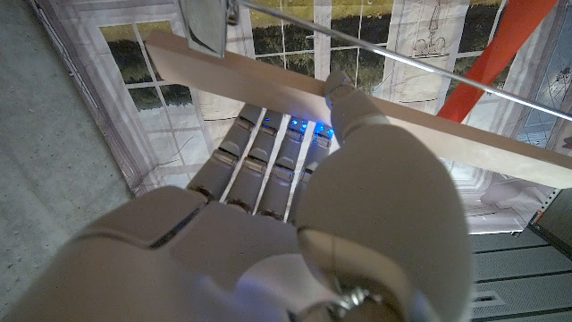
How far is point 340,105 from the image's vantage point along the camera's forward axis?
96 mm

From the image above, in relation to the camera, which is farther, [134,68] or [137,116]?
[137,116]

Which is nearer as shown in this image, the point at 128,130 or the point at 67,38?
the point at 67,38

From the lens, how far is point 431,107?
589 mm

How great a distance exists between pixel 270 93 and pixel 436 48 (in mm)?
608

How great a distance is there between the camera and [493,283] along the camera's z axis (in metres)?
1.369

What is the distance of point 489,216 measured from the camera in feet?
2.539

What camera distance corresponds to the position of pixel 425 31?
503mm

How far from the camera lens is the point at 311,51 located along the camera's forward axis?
511 millimetres

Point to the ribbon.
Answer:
(492,58)

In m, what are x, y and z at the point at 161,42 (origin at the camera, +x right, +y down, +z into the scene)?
(-0.075, -0.068, 0.116)

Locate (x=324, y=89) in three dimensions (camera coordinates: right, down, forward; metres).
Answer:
(0.022, -0.045, 0.124)

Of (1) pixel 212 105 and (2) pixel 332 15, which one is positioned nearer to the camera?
(2) pixel 332 15

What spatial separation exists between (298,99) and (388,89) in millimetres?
536

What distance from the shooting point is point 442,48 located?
1.707 ft

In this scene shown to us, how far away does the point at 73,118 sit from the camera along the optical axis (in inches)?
22.02

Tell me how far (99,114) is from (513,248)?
2546 mm

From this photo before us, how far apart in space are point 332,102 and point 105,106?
28.06 inches
